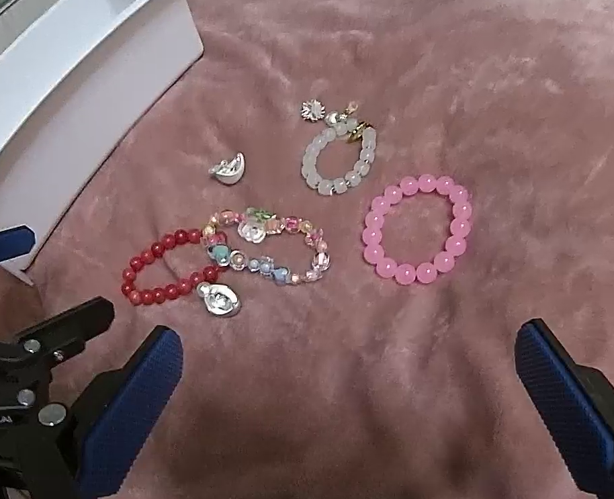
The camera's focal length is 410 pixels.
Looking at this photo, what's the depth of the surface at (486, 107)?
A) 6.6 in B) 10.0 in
B) 10.0 in
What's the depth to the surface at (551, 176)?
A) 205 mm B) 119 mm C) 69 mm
A) 205 mm
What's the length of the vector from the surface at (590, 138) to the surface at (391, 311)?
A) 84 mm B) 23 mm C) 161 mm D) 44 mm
C) 161 mm
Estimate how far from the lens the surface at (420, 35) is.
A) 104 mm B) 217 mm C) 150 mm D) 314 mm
D) 314 mm
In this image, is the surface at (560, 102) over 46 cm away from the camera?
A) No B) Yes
A) No
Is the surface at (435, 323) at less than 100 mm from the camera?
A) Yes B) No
B) No
